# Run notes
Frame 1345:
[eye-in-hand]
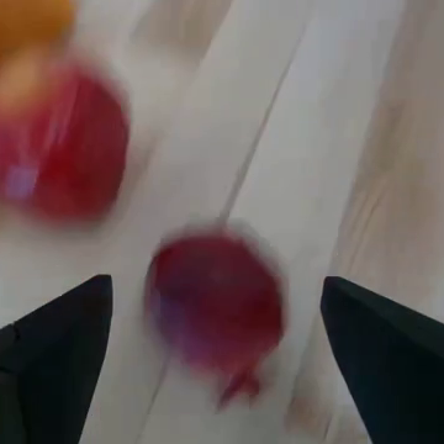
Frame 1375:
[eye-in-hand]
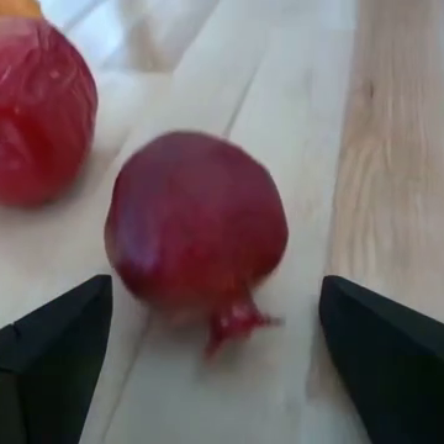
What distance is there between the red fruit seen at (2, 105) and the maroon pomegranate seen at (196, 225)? Approx. 76 millimeters
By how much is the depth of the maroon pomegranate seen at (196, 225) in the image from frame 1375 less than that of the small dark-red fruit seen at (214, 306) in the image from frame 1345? 26 millimeters
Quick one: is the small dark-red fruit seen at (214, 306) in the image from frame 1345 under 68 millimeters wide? Yes
